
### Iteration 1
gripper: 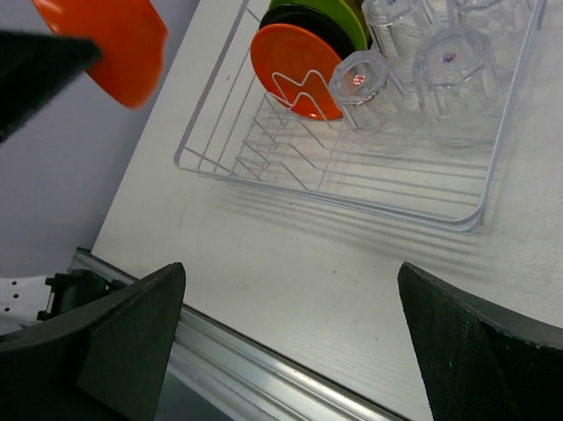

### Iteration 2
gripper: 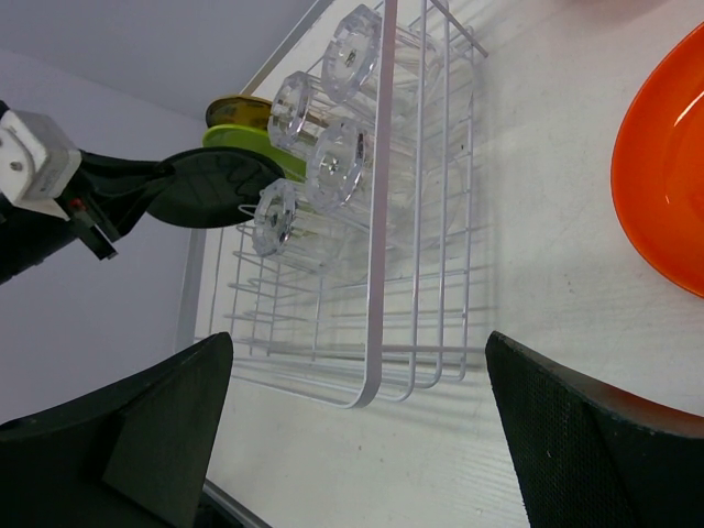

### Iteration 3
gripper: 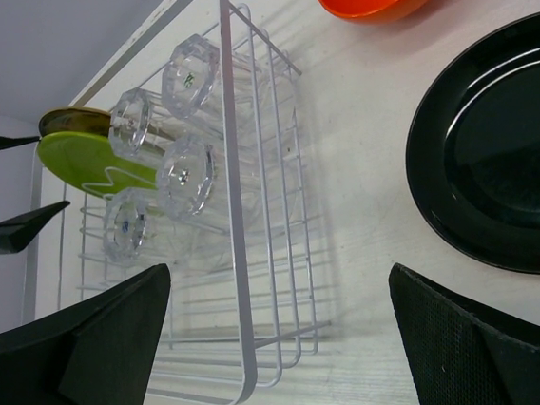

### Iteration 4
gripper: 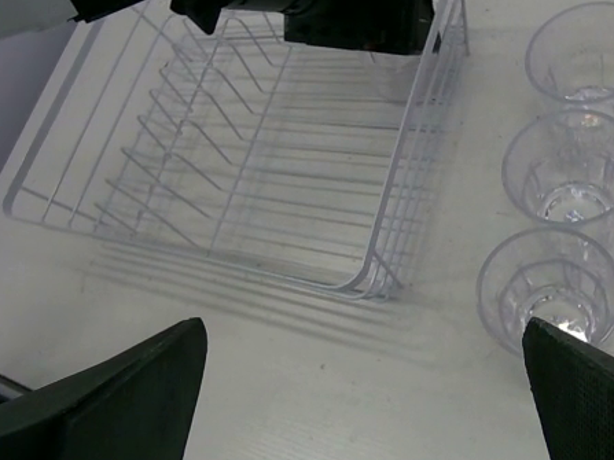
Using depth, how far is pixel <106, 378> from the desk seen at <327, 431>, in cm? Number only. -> 35.3
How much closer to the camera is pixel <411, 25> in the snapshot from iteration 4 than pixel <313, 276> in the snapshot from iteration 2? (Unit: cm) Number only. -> 15.0
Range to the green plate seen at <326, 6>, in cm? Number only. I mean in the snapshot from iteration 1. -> 41.6
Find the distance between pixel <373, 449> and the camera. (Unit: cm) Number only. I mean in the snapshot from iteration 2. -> 37.7
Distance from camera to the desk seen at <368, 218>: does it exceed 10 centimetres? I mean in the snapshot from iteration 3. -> Yep
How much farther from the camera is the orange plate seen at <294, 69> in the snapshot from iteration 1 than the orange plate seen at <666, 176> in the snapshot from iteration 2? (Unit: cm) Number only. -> 25.0
